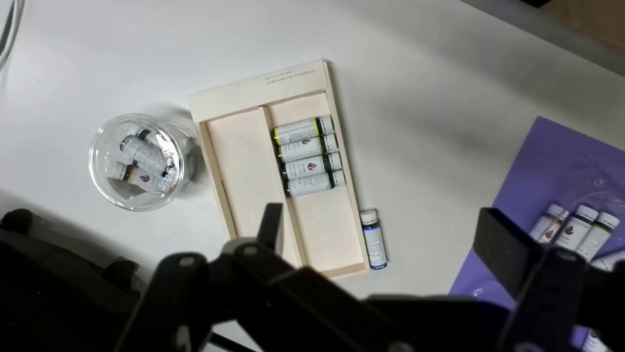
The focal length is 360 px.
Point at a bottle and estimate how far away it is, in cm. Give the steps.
Location: (375, 244)
Edge pixels: (367, 209), (380, 269)
Apparent size = sqrt((380 - 367)^2 + (269 - 209)^2) = 61 px
Actual size: about 8.8 cm
Depth = focal length * actual size / apparent size = 360 * 8.8 / 61 = 51.9 cm
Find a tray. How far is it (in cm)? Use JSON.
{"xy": [239, 161], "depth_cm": 49.5}
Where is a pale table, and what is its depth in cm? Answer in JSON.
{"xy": [420, 195], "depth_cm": 49.4}
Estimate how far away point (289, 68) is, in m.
0.450
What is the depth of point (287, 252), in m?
0.510
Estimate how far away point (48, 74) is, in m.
0.488
